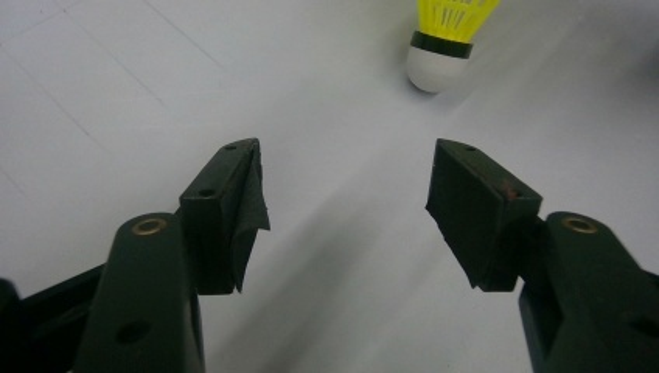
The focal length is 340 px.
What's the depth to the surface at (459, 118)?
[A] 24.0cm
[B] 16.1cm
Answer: B
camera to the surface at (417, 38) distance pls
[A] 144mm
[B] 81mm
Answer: A
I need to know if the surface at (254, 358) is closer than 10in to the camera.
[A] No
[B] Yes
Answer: B
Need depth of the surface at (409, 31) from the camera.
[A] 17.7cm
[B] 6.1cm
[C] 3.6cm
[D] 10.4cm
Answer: A
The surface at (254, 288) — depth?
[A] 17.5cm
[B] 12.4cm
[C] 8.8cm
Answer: B
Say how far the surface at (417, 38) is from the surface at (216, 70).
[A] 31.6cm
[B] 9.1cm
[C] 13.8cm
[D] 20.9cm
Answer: B
